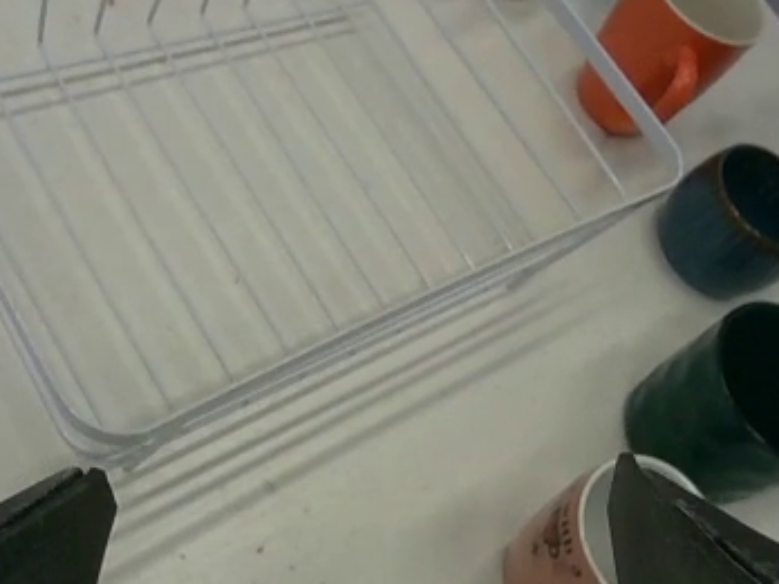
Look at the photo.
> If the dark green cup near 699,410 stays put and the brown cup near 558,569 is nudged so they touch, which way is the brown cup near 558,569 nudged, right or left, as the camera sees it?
Right.
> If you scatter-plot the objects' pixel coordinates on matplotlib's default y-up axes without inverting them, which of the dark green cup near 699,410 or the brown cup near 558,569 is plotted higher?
The brown cup.
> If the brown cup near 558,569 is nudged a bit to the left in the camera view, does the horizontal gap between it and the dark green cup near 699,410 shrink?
No.
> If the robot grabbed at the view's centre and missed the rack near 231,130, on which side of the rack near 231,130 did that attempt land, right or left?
Right.
